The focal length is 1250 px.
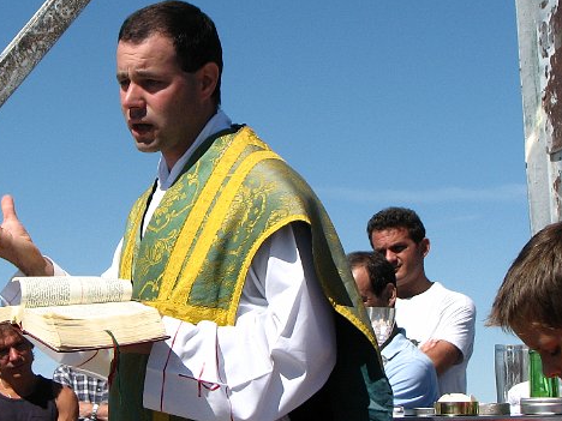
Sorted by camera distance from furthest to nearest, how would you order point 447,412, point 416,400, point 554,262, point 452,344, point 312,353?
point 452,344, point 416,400, point 447,412, point 312,353, point 554,262

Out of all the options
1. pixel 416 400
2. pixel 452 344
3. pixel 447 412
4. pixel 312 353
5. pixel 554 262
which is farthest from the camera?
pixel 452 344

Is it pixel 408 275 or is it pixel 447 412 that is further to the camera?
pixel 408 275

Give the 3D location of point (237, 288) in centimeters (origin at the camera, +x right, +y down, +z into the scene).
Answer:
(-12, 21, 345)

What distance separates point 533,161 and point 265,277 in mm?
1945

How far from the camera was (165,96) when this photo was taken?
11.9ft

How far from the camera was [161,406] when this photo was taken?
333 cm

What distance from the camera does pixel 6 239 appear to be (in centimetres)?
364

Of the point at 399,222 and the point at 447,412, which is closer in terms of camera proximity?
the point at 447,412

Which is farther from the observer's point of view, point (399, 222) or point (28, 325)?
point (399, 222)

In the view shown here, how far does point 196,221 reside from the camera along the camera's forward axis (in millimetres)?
3579

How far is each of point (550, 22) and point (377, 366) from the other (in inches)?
72.1

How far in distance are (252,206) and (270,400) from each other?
55cm

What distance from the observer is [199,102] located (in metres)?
3.73

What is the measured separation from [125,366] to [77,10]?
108 centimetres

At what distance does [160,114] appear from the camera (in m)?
3.65

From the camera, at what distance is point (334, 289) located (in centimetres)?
340

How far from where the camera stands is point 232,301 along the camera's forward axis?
11.3ft

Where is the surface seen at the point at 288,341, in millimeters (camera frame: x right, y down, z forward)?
(20, 343, 3305)

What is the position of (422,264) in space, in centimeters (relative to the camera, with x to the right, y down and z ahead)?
(73, 28, 651)

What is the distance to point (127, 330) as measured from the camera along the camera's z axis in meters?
3.16

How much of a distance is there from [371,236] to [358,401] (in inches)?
124

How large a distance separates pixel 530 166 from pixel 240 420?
2224 mm
